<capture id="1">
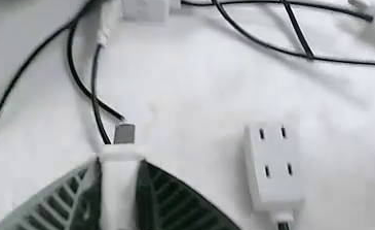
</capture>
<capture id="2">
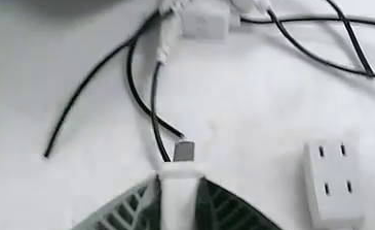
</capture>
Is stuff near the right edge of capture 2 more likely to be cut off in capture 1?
No
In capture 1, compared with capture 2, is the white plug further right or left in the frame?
Left
